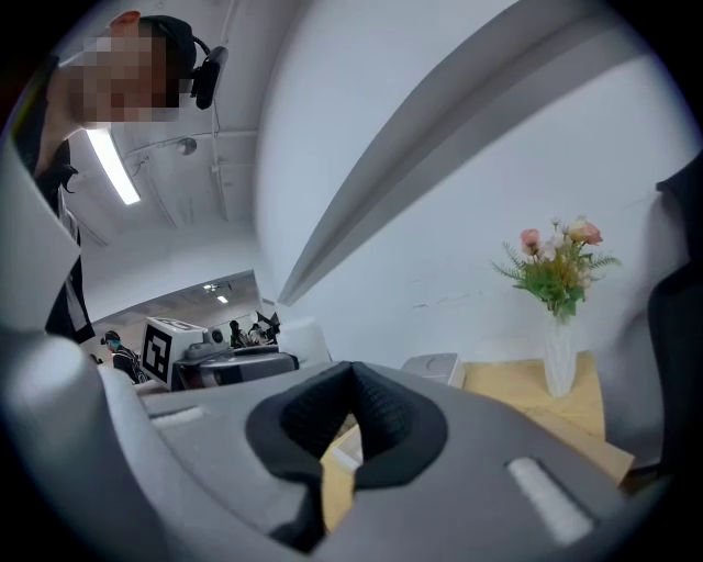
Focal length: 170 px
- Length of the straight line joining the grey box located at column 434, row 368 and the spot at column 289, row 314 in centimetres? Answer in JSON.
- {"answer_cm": 247.4}
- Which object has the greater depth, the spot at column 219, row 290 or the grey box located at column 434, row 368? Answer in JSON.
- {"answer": "spot at column 219, row 290"}
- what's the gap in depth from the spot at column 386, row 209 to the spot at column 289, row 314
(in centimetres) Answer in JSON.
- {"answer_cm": 192.6}
